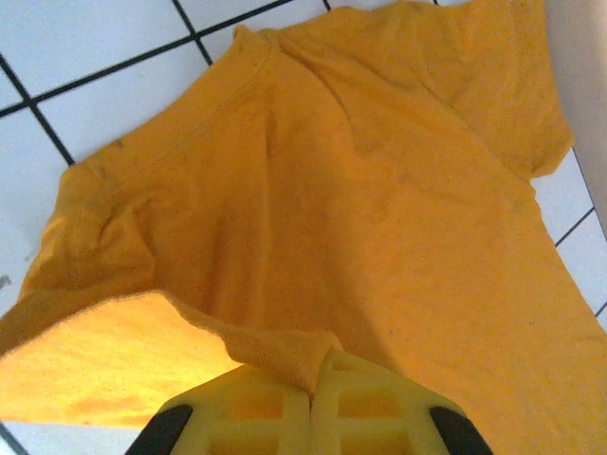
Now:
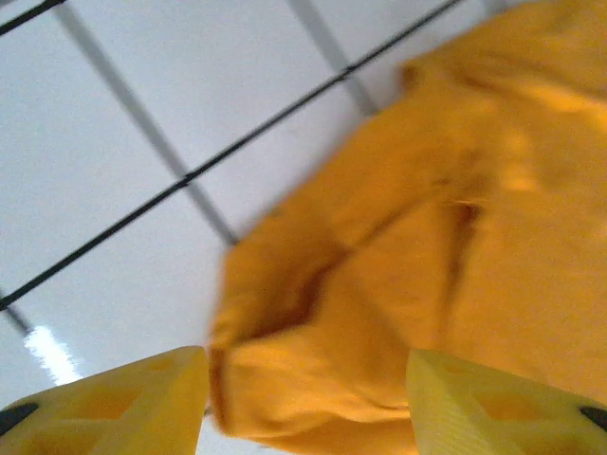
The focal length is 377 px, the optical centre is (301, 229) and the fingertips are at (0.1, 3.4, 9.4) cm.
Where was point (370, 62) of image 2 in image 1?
[221, 31]
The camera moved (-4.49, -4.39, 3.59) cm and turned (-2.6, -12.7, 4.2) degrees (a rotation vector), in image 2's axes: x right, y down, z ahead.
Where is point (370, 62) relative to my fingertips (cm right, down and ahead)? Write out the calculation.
In image 1: (221, 31)
Lens distortion: small
With the camera's turn undone = (221, 31) rotated by (2.6, 12.7, -4.2) degrees = (290, 18)
Shift in x = 290 - 370 = -80 px
Pixels from centre = 290 - 301 = -11 px
Depth = (focal length × move right - pixels from centre × move ahead) / shift = (377 × (-4.49) - (-11) × 3.59) / (-80) = (-1692.73 - (-39.49)) / (-80) = -1653.24 / (-80) = 20.7 cm
Right of the camera ≈ 3.8 cm
Down from the camera ≈ -9.3 cm
Offset = (right, down, depth) - fingertips = (3.8, -9.3, 20.7) - (0.1, 3.4, 9.4) = (3.7, -12.7, 11.3) cm
Between the fingers? no
